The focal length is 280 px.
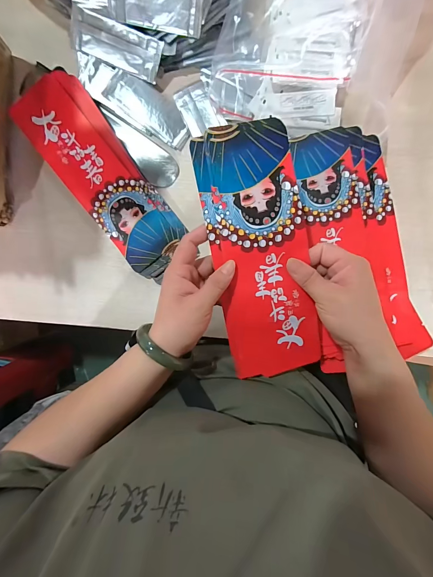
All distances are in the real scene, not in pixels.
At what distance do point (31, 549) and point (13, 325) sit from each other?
0.72 metres

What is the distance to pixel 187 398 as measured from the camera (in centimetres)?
31.9

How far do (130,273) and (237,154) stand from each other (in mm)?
222

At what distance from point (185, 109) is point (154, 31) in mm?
96

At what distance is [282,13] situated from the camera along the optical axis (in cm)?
33.7

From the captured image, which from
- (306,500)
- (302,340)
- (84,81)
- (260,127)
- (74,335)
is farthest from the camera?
(74,335)

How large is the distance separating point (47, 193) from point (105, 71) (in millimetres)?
187

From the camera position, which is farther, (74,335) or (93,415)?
(74,335)

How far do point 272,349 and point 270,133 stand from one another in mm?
237

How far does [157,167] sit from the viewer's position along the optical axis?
15.46 inches

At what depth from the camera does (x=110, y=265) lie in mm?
399

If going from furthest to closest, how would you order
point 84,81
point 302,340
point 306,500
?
point 84,81
point 302,340
point 306,500

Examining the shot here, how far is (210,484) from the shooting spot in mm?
204

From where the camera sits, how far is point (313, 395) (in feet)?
1.20

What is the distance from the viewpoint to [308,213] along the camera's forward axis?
36.0 cm

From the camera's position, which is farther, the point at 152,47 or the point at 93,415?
the point at 152,47

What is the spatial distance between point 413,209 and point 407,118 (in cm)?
13.1

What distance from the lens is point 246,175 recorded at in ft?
0.92

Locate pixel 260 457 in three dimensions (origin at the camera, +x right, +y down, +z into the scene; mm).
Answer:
(36, 136, 223)

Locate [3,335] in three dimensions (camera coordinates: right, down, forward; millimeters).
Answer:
(-563, 124, 730)

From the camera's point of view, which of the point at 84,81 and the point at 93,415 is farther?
the point at 84,81

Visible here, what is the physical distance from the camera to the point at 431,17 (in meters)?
0.39

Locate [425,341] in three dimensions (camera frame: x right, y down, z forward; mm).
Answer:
(290, 74, 384)
